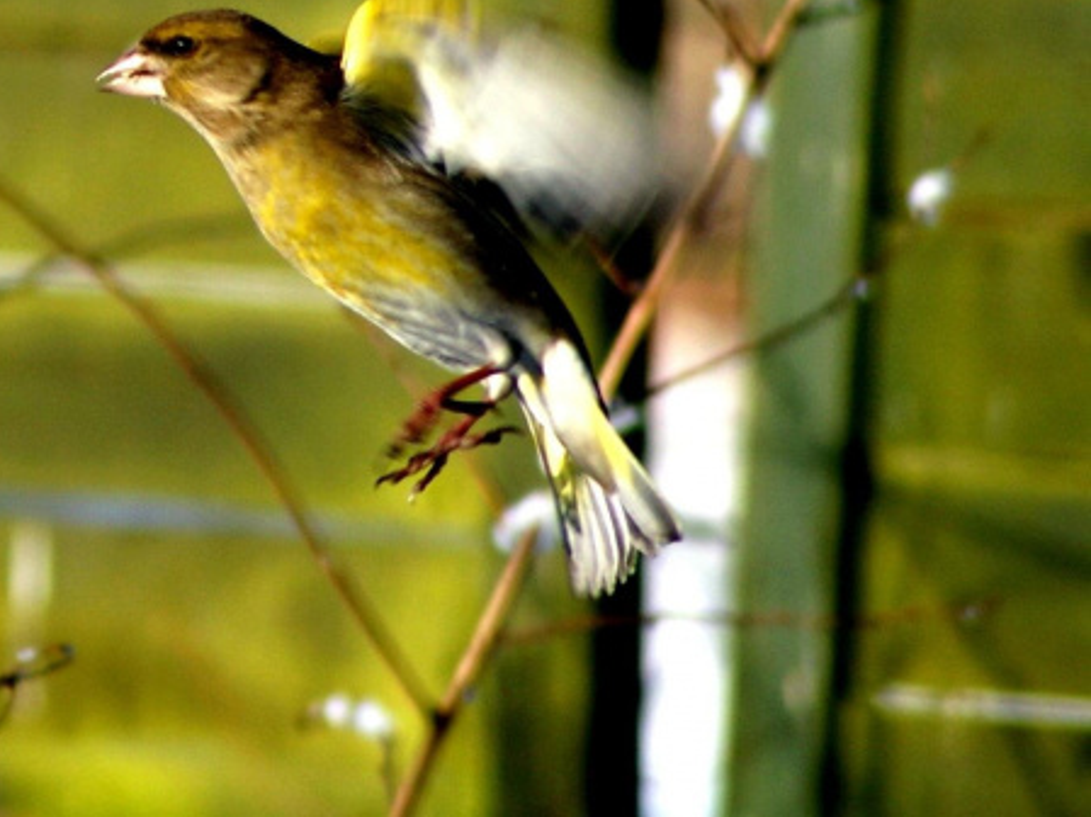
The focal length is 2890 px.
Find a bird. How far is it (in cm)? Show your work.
Position in the image: (433, 217)
Opposite edges: (244, 13), (676, 538)
Size in pixels = sqrt((676 - 244)^2 + (538 - 13)^2) = 680 px
Real size: about 13.3 cm
Depth = focal length * real size / size in pixels = 2890 * 13.3 / 680 = 56.5 cm
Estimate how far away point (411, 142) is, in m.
0.560
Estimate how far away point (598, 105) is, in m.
0.532
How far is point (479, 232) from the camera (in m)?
0.591
